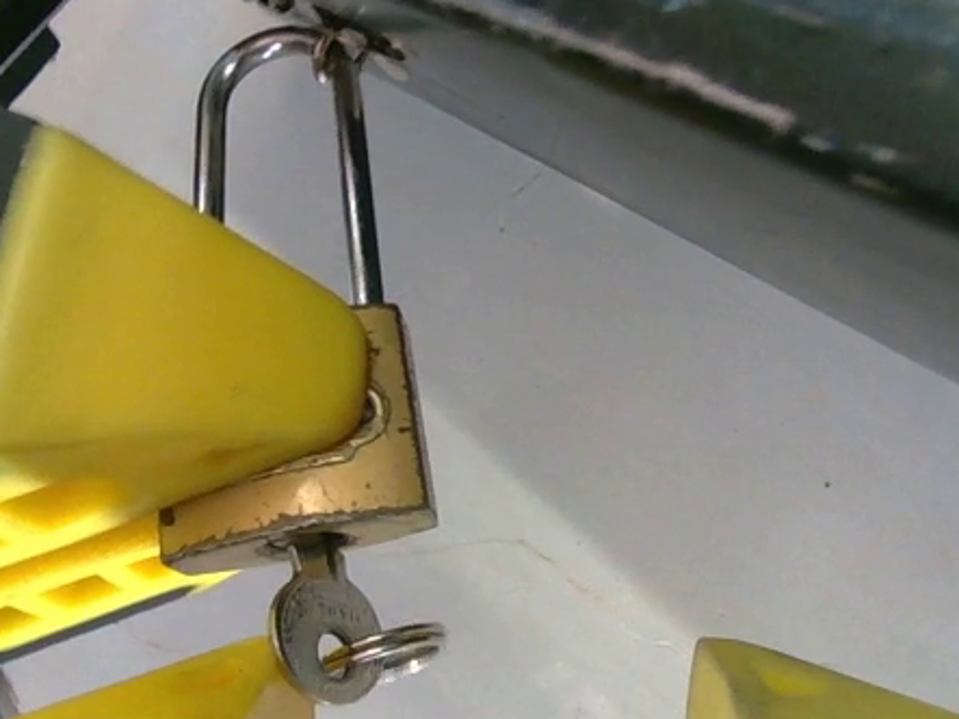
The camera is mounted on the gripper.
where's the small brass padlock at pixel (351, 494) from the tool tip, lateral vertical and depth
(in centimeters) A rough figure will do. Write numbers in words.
Left two centimetres, up two centimetres, forward zero centimetres.
